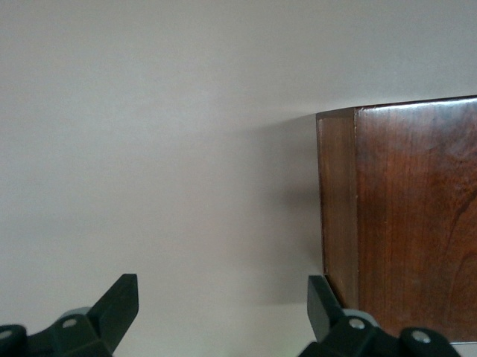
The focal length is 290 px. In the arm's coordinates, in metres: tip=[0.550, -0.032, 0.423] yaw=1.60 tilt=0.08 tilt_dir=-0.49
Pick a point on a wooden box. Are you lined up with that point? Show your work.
Wooden box: at (398, 163)
Where the gripper would land: (243, 179)
Gap right in the picture ~ 0.204 m
Gap up in the picture ~ 0.049 m
Picture right, in the arm's axes = (cos(yaw), sin(yaw)) = (cos(1.60), sin(1.60)) = (-0.029, 1.000)
Picture up, in the arm's axes = (-sin(yaw), cos(yaw)) = (-1.000, -0.029)
Move = gap right * picture right + gap up * picture up = 0.204 * (-0.029, 1.000) + 0.049 * (-1.000, -0.029) = (-0.055, 0.203) m
New position = tip + move = (0.550, -0.032) + (-0.055, 0.203) = (0.495, 0.171) m
Length of the move = sqrt((-0.055)**2 + 0.203**2) = 0.210 m
Lined up (within 0.02 m)? 0.210 >= 0.02, so no
